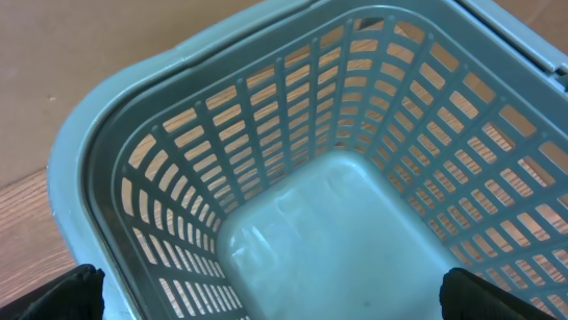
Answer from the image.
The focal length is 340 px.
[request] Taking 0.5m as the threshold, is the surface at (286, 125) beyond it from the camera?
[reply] no
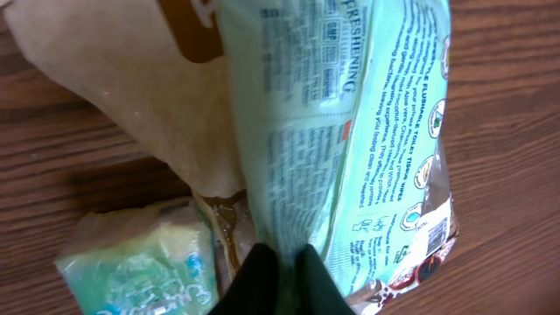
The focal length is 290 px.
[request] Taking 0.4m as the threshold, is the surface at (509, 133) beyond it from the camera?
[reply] no
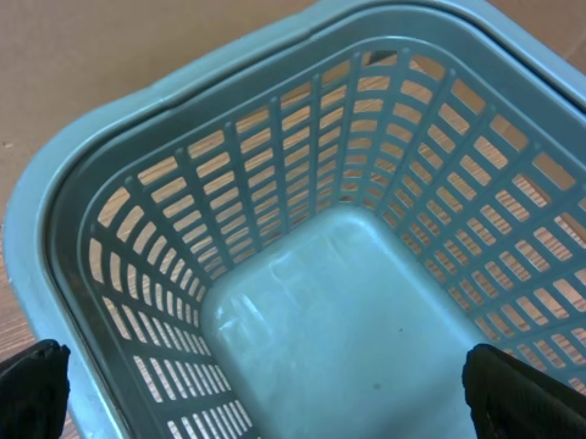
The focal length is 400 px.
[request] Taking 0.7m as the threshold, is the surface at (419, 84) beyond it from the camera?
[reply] no
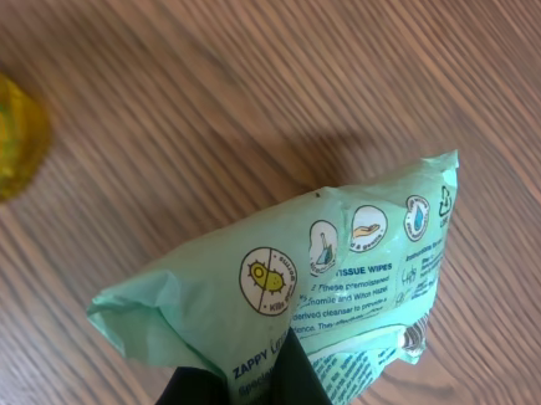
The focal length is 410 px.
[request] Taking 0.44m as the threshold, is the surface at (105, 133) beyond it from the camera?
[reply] no
